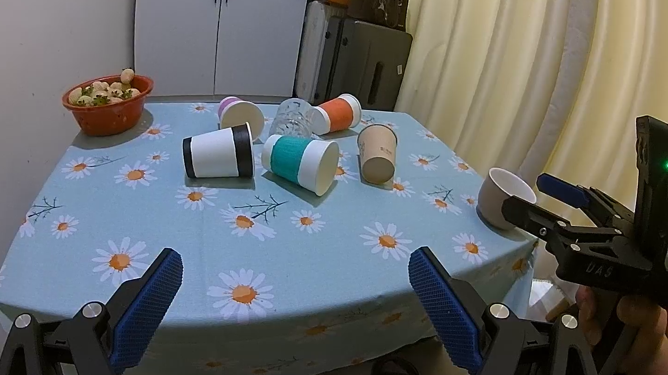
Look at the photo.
<question>To make the pink cup at (x=239, y=114)'s bounding box enclose the beige mug as well, do you extend it on the right or left side?
A: right B: left</question>
<answer>A</answer>
<question>Which side of the beige mug do I nudge, left or right, so it ends up farther from the middle of the image?
A: left B: right</question>
<answer>A</answer>
<question>Suppose something hits the orange-banded cup at (x=337, y=114) on the side next to the black-and-white cup at (x=218, y=157). Does the orange-banded cup at (x=337, y=114) move right or left in the image?
A: left B: right</question>
<answer>B</answer>
<question>Relative to the black-and-white cup at (x=218, y=157), is the camera's pointing error a leftward one?
A: yes B: no</question>
<answer>B</answer>
<question>Shove the tan paper cup at (x=376, y=153) toward the pink cup at (x=239, y=114): does it go right or left in this picture?
A: left B: right</question>
<answer>A</answer>
